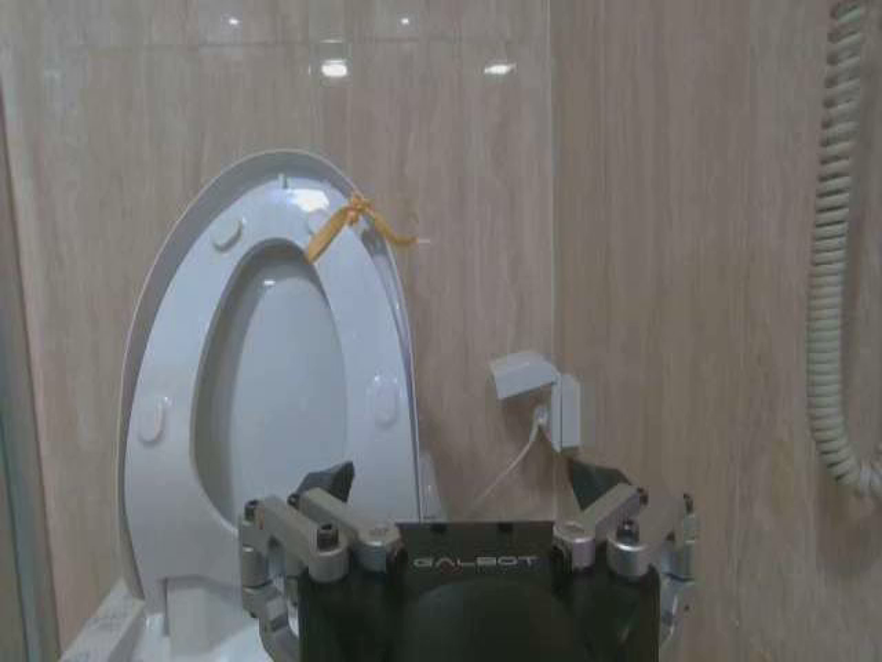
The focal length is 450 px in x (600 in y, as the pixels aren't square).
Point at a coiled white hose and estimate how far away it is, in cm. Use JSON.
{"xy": [856, 472], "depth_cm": 27.6}
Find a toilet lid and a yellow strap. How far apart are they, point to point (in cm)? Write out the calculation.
Toilet lid: at (268, 375), depth ≈ 62.7 cm
Yellow strap: at (356, 207), depth ≈ 60.4 cm
Gap in the image plane ≈ 21.4 cm
Depth gap = 62.7 - 60.4 = 2.3 cm
Distance = √(gap in the image plane² + depth gap²) = √(21.4² + 2.3²) = 21.5 cm
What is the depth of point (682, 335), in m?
0.49
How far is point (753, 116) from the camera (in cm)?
38.7
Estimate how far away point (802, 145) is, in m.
0.34
